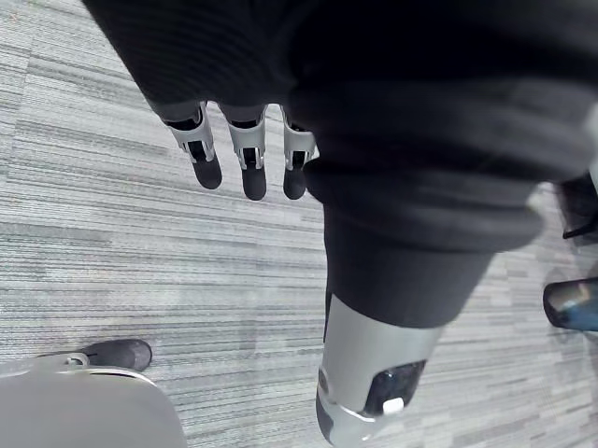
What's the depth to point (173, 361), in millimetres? 527 mm from the camera.
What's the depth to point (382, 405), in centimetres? Approximately 8.6 cm.
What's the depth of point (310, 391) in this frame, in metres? Looks like 0.632 m.
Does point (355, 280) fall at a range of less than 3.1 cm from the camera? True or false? false
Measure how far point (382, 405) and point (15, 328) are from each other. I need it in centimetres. They're about 60.6 cm apart.
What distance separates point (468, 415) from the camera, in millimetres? I'd estimate 826 mm.
